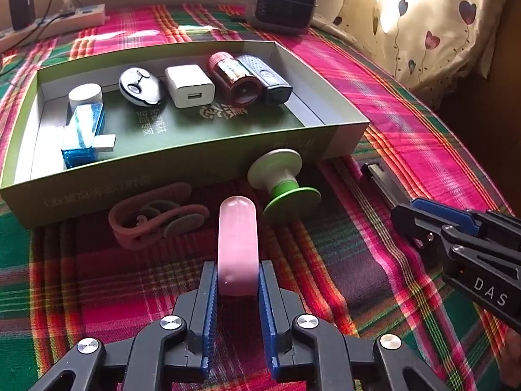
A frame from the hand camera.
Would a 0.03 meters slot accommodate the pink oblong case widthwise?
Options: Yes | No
Yes
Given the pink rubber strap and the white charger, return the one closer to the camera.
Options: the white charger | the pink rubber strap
the pink rubber strap
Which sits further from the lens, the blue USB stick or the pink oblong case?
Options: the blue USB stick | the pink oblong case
the blue USB stick
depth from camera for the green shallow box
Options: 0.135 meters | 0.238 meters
0.135 meters
